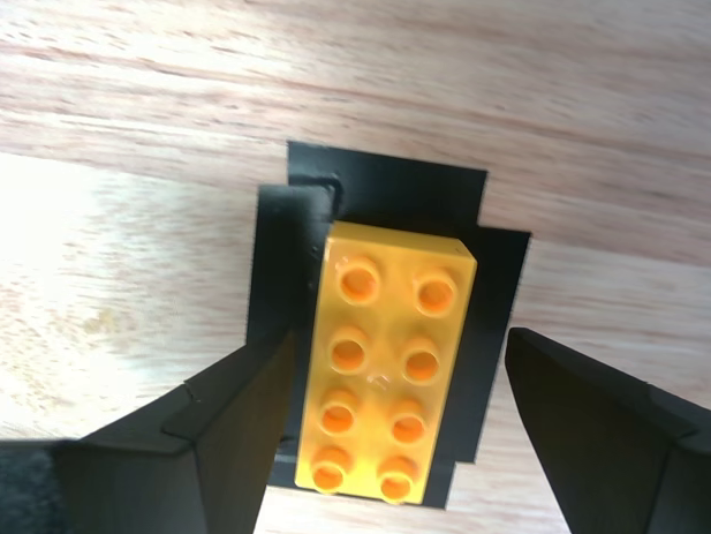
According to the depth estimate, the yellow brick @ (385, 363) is 10.2 cm from the camera.
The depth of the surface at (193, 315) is 12.4 cm.
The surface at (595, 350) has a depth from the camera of 12.2 cm.
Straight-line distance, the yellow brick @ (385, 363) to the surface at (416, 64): 6.9 cm.
